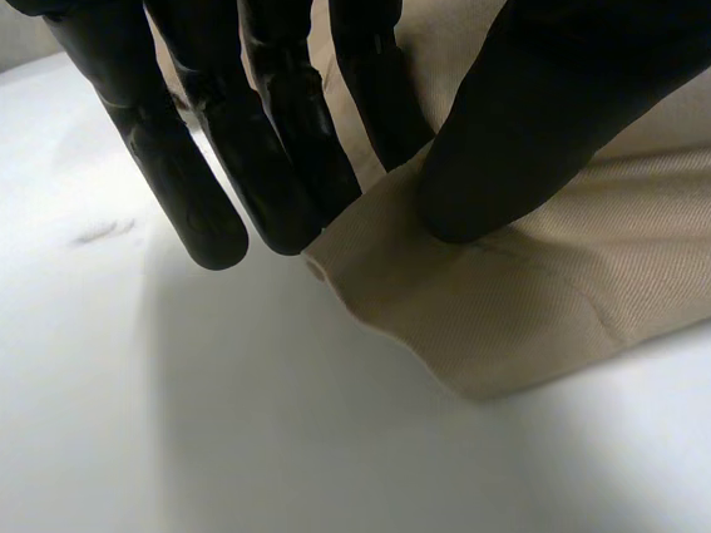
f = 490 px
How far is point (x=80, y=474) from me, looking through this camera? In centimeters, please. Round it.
13 centimeters
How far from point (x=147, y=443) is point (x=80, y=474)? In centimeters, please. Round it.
2 centimeters
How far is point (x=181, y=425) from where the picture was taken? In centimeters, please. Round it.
13 centimeters
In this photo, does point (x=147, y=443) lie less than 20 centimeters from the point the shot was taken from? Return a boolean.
true
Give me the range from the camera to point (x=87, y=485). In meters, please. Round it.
0.12 meters
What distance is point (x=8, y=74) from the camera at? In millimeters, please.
619 millimeters
